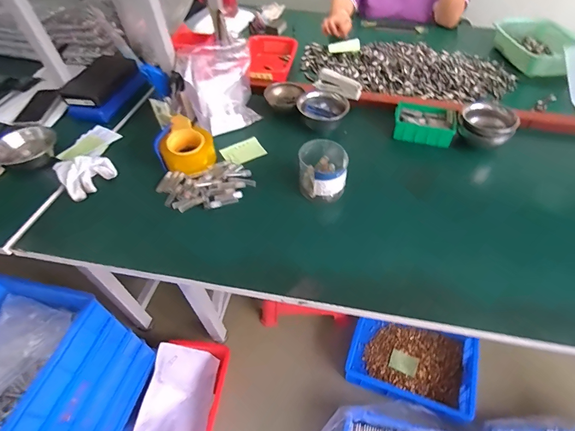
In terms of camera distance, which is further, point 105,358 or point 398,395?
point 398,395

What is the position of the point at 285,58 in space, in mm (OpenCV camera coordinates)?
(-1, -473, 1039)

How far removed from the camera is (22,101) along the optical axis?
959 millimetres

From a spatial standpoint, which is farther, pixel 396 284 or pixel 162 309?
pixel 162 309

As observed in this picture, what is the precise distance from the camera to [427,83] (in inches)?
36.92

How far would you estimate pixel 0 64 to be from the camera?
1.070m

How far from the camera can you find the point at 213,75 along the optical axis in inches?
32.71

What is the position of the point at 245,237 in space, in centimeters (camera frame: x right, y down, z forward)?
(-12.1, 6.5, 105.2)

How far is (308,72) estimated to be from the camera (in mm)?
1037

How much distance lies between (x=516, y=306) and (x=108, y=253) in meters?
1.081

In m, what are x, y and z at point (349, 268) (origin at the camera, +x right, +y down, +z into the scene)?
(0.216, 0.180, 1.155)

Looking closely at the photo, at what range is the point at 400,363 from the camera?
111.9 cm

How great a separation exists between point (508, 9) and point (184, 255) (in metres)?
1.611

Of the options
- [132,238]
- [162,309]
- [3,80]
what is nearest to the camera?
[132,238]

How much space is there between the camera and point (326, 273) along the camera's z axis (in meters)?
1.160

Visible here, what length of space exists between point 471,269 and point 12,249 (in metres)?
1.120

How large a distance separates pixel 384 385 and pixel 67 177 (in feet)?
3.415

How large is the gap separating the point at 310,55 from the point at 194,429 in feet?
3.871

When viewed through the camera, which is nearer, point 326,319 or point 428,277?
point 428,277

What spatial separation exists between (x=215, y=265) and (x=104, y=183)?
0.383m

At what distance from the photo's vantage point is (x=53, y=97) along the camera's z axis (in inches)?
36.56

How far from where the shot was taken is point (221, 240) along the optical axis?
1.030 meters

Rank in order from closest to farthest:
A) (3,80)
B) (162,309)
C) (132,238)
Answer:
(132,238) → (3,80) → (162,309)
